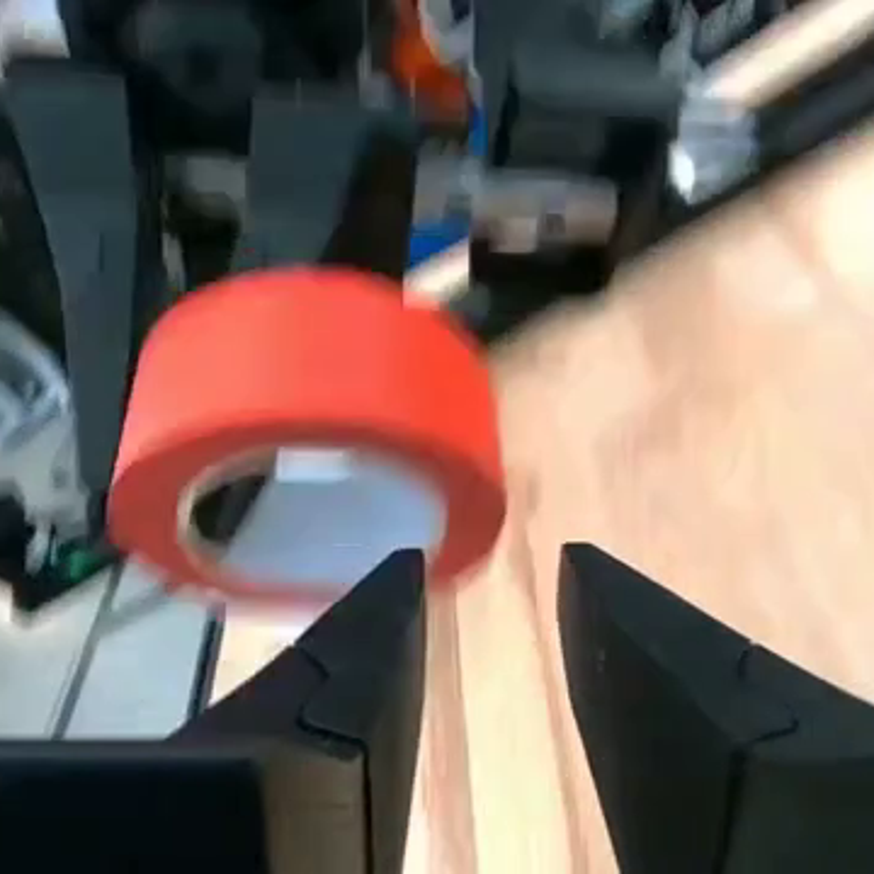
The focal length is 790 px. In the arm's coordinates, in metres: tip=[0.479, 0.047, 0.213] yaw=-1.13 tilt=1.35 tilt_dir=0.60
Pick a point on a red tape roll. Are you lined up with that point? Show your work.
Red tape roll: pixel (294, 360)
Spot straight below the gripper: (489, 576)
Gap right in the image ≈ -0.003 m
Gap up in the image ≈ 0.009 m
Image right, in the arm's axes = (cos(yaw), sin(yaw)) = (cos(-1.13), sin(-1.13)) = (0.427, -0.904)
Image up, in the arm's axes = (-sin(yaw), cos(yaw)) = (0.904, 0.427)
Move = gap right × image right + gap up × image up = -0.003 × (0.427, -0.904) + 0.009 × (0.904, 0.427) = (0.007, 0.007) m
Target = tip + move = (0.479, 0.047) + (0.007, 0.007) = (0.486, 0.054) m
Distance to move = √(0.007² + 0.007²) = 0.010 m
Lined up (within 0.02 m)? 0.010 < 0.02, so yes
